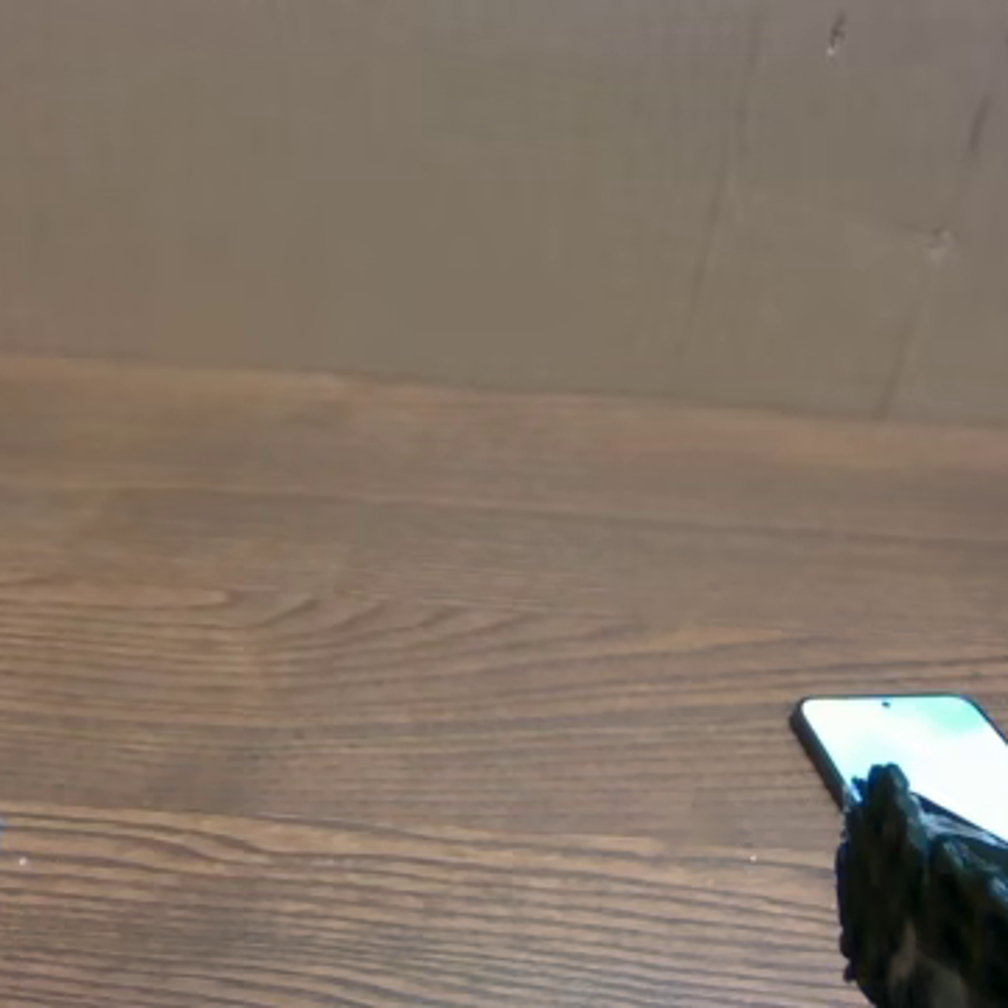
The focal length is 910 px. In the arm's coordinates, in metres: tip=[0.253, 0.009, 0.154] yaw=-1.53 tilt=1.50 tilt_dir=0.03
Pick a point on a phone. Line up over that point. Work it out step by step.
Phone: pixel (936, 737)
Going straight down, the gripper lands: below the image
Offset right in the image: about 0.206 m
Offset up in the image: about 0.184 m
Image right, in the arm's axes = (cos(yaw), sin(yaw)) = (cos(-1.53), sin(-1.53)) = (0.041, -0.999)
Image up, in the arm's axes = (-sin(yaw), cos(yaw)) = (0.999, 0.041)
Move = offset right * image right + offset up * image up = 0.206 * (0.041, -0.999) + 0.184 * (0.999, 0.041) = (0.192, -0.198) m
Goal = tip + move = (0.253, 0.009) + (0.192, -0.198) = (0.445, -0.189) m
Length of the move = sqrt(0.192^2 + (-0.198)^2) = 0.276 m
Lined up to begin with (within 0.02 m)? 0.276 >= 0.02, so no
